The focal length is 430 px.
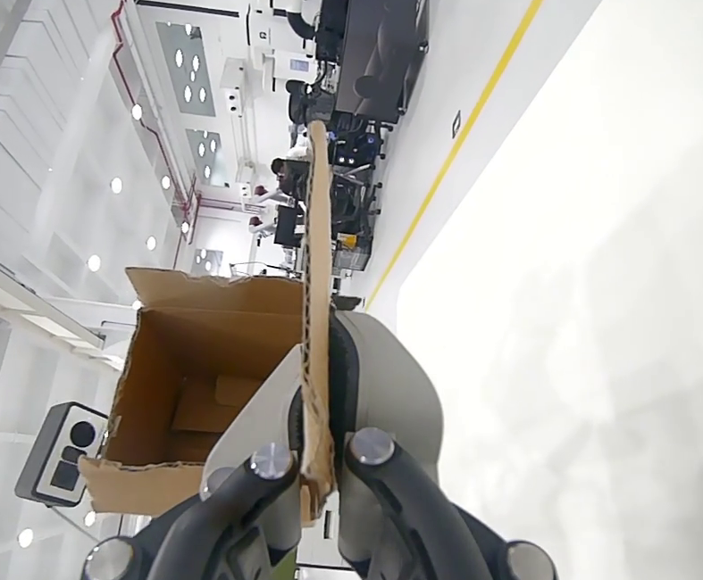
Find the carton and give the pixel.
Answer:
(182, 387)

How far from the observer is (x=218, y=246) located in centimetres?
763.1

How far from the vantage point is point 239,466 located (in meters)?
0.082

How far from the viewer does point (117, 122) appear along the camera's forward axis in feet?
20.920

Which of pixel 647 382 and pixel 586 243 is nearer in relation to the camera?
pixel 647 382

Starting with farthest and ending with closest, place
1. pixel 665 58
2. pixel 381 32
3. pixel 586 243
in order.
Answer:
pixel 381 32, pixel 586 243, pixel 665 58

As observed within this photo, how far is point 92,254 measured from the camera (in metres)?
5.913

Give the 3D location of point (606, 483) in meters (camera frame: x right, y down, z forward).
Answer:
(0.149, 0.112, 0.232)

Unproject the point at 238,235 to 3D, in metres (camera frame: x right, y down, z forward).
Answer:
(-1.978, -0.933, 7.552)

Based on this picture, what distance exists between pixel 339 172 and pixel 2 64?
3.838 metres

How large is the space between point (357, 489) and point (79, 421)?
27.4cm

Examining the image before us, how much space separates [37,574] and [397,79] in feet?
21.662

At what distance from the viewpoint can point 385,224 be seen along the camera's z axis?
371.2 cm

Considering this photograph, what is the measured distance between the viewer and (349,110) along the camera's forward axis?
131.48 inches

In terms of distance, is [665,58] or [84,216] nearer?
[665,58]

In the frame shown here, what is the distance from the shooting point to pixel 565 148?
33.8 centimetres

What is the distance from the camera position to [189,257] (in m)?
7.746

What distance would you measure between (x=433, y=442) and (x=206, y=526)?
5.0cm
